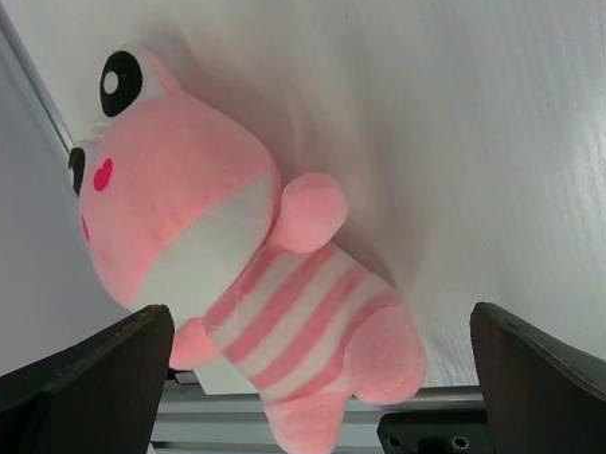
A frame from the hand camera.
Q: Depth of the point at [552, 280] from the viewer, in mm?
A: 239 millimeters
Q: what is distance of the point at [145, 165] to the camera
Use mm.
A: 211 millimeters
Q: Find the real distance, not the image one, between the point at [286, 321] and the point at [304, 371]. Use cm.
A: 2.7 centimeters
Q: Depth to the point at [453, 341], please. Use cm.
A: 27.5 centimeters
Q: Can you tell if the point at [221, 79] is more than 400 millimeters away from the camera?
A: no
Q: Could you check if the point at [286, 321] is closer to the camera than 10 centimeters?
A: no
